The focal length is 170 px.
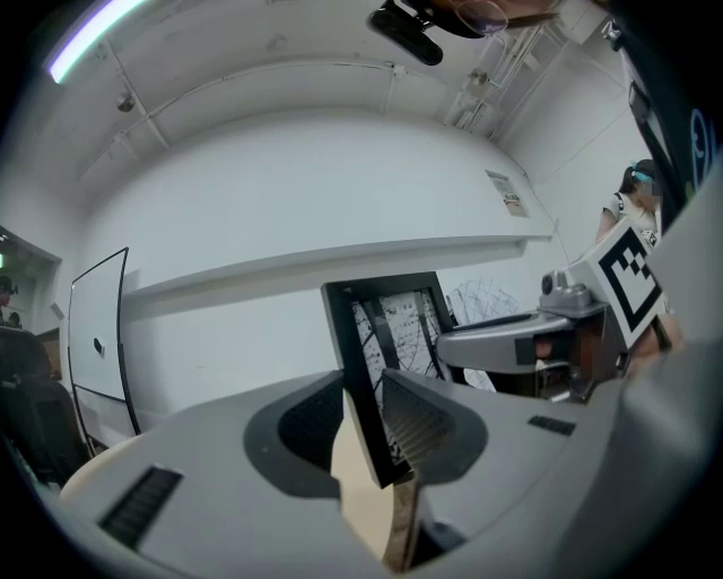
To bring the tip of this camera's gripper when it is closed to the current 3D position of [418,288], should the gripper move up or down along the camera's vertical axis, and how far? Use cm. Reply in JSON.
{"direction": "up", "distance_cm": 5.3}

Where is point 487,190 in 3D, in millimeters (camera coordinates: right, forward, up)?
(1236, 1324, 972)

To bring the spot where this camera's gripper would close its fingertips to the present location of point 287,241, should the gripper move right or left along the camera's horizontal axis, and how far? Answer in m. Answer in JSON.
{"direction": "left", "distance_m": 0.406}

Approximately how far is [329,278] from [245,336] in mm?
596

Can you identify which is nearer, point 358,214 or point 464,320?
point 464,320

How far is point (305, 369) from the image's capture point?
85.9 centimetres

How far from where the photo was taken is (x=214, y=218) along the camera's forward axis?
0.807 meters

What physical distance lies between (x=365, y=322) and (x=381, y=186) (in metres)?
1.189

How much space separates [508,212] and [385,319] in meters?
2.052

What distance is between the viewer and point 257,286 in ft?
3.014

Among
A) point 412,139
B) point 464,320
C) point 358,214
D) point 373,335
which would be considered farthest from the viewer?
point 412,139

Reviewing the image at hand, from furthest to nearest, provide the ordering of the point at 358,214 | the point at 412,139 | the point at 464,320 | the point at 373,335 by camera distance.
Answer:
the point at 412,139
the point at 358,214
the point at 464,320
the point at 373,335

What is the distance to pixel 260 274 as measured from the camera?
0.937 metres

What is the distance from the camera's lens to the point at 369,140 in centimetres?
117.9

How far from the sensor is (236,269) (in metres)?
0.830

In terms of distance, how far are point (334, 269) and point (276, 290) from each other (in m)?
0.368

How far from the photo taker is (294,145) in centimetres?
103.5

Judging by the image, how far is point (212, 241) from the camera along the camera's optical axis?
77.6cm

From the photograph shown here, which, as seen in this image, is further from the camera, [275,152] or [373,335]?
[275,152]

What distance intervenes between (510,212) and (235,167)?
2.460m

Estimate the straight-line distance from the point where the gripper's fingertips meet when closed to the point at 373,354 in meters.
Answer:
0.010

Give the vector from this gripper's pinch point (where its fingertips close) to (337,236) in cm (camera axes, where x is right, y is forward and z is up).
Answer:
(-14.5, 79.1, 33.7)

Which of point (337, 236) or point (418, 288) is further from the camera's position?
point (337, 236)

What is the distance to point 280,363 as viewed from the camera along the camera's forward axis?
2.774 feet

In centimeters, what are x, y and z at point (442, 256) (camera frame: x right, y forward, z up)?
(58.8, 117.6, 24.1)

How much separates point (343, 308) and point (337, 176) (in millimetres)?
1184

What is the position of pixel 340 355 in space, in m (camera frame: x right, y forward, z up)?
(-0.015, 0.111, -0.046)
